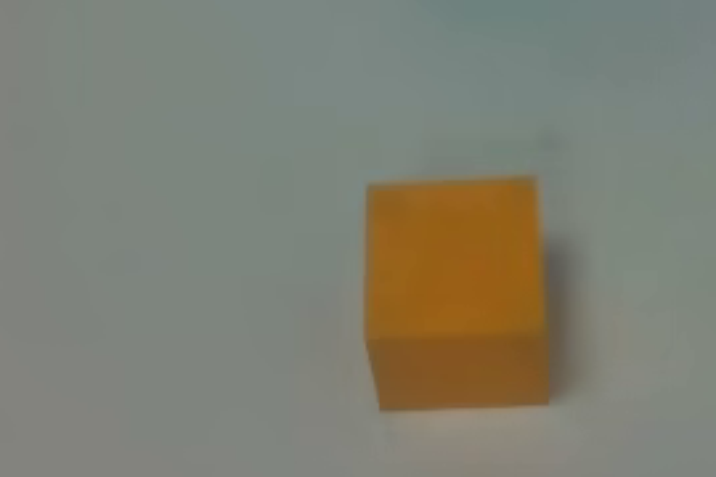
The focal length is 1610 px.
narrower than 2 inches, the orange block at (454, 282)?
Yes
